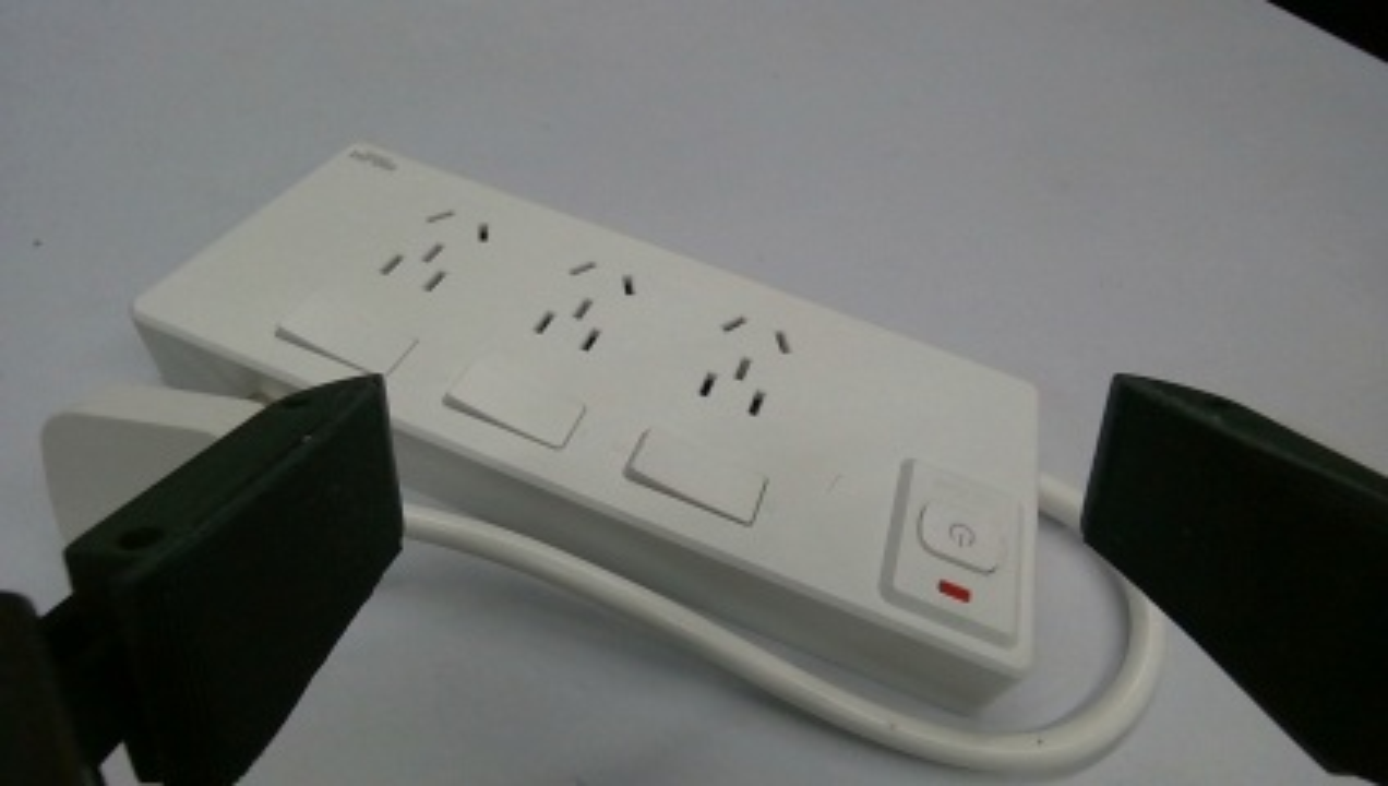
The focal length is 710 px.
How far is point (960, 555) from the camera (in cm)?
14.9
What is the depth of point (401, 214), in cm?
19.4
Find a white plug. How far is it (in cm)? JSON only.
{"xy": [112, 443], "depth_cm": 12.8}
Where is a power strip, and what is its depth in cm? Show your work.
Location: (656, 407)
Endpoints: (227, 234), (1033, 565)
Apparent size = sqrt((1033 - 227)^2 + (565 - 234)^2) = 871 px
True size: about 20.8 cm
Distance from the camera = focal length * true size / apparent size = 710 * 20.8 / 871 = 17.0 cm
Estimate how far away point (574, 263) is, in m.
0.192
